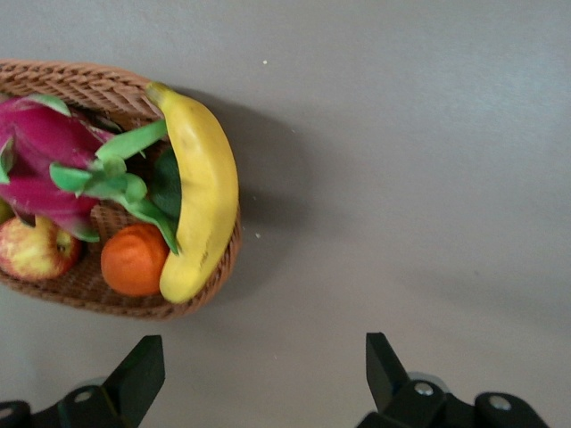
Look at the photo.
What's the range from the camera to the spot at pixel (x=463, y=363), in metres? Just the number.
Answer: 0.37
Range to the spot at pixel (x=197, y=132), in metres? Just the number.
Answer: 0.24
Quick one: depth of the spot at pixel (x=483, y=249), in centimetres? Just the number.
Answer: 33
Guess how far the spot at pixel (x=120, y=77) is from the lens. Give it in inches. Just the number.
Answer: 11
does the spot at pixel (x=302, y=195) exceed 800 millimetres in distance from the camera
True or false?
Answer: false
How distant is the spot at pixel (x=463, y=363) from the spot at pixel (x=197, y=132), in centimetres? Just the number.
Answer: 36
